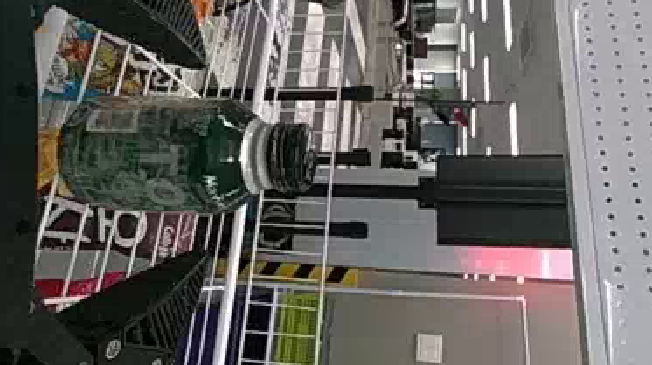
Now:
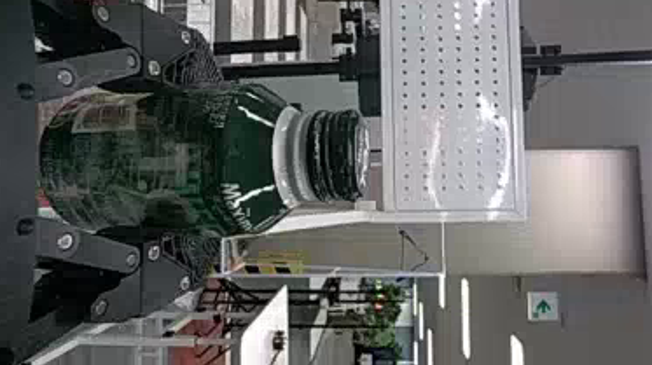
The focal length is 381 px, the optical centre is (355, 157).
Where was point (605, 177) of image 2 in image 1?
out of view
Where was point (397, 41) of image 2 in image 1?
[603, 254]
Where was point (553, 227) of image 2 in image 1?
out of view
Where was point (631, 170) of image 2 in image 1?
out of view
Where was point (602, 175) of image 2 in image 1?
out of view
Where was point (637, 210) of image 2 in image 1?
out of view
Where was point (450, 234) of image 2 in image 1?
out of view
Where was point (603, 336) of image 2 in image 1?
out of view
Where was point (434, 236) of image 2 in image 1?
out of view
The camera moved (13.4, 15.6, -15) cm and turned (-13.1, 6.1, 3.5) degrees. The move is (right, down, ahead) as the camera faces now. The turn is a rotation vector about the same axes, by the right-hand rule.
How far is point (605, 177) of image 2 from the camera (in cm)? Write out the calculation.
Match in image 1: out of view, so can't triangulate
Estimated depth ≈ 206.7 cm
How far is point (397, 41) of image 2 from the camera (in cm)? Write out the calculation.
Match in image 1: (603, 254)
Lens distortion: small
Corrected for the turn = (603, 254) rotated by (13.1, -6.1, -3.5) degrees = (546, 149)
Disparity in x = 546 - 397 = 149 px
Pixels from centre = 546 - 355 = 191 px
Depth = (focal length × move right - pixels from centre × move ahead) / disparity = (381 × 13.4 - 191 × (-15)) / 149 = (5105.4 - (-2865)) / 149 = 7970.4 / 149 = 53.5 cm
